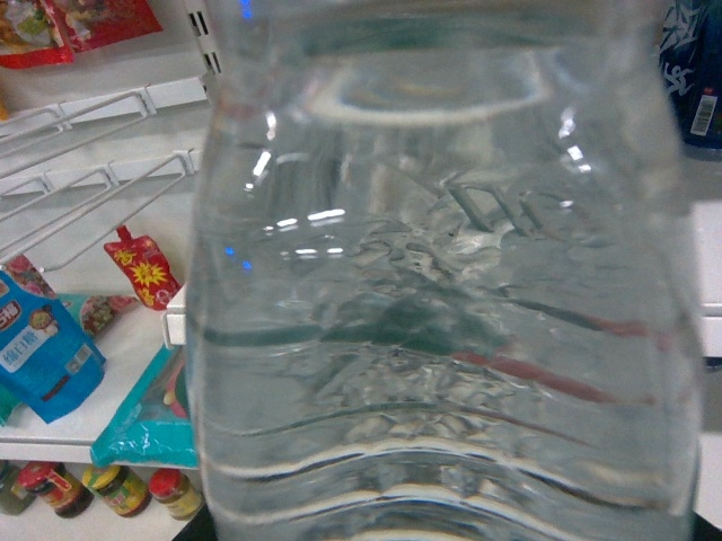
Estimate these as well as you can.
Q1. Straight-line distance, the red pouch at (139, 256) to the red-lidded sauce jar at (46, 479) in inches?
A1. 17.9

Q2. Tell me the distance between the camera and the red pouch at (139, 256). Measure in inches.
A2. 31.3

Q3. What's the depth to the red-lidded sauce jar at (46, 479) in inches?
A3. 32.8

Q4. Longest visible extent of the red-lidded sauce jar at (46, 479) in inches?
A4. 5.4

